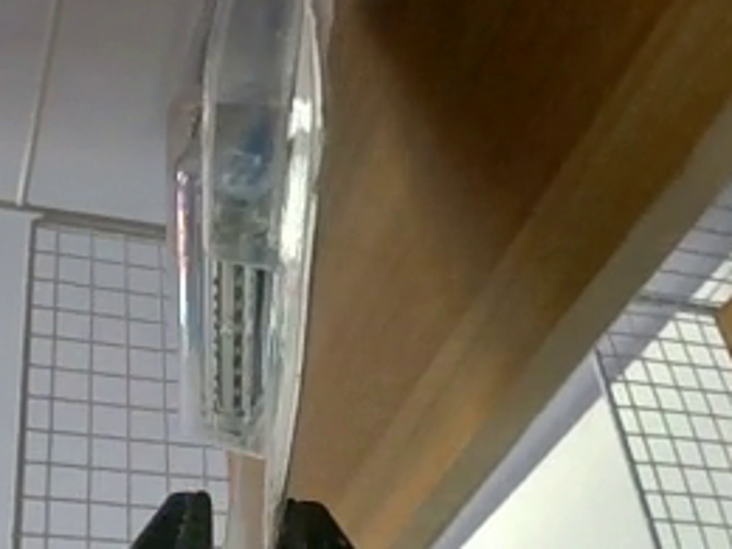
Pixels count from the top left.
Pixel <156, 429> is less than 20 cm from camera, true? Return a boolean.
false
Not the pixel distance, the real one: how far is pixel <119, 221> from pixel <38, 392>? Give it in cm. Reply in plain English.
approx 8.6 cm
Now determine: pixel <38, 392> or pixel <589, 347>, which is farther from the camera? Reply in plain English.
Looks like pixel <38, 392>.
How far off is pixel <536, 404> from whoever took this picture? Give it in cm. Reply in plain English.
Pixel <536, 404> sits about 18.8 cm away.
